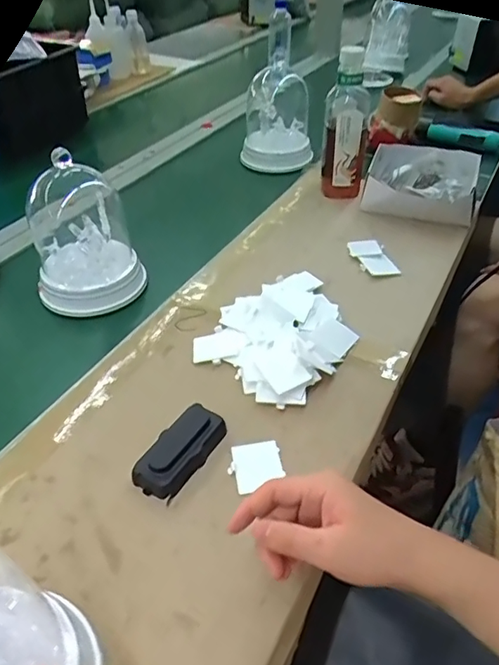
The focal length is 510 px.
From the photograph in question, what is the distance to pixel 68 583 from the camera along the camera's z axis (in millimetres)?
436

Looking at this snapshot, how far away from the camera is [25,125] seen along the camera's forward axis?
122.8 cm

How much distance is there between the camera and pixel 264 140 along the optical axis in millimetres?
1098

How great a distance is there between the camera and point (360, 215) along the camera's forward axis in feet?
3.034

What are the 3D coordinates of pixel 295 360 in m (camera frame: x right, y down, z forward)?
(0.053, 0.033, 0.586)

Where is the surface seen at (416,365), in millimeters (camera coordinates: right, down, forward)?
(423, 85, 1287)

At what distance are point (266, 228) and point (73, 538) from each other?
23.15 inches

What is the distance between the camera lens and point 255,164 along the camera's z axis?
44.06 inches

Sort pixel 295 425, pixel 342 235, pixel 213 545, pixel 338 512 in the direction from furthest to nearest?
pixel 342 235, pixel 295 425, pixel 213 545, pixel 338 512

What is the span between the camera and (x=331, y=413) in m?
0.572

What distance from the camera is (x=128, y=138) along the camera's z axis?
1.725 m

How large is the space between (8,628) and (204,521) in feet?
0.573

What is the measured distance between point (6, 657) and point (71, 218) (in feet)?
1.655

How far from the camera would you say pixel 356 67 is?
0.843 meters

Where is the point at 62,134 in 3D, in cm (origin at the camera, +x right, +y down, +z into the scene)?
(-47.2, -50.0, 128.6)

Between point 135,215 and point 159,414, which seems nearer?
point 159,414

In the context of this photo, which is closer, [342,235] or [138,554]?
[138,554]

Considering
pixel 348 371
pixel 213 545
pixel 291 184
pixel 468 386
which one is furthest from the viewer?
pixel 291 184

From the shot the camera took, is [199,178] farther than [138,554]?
Yes

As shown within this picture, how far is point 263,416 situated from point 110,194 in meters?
0.382

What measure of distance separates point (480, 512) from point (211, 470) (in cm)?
43.8

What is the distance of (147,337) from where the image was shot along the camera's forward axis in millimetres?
693

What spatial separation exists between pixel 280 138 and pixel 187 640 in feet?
3.133
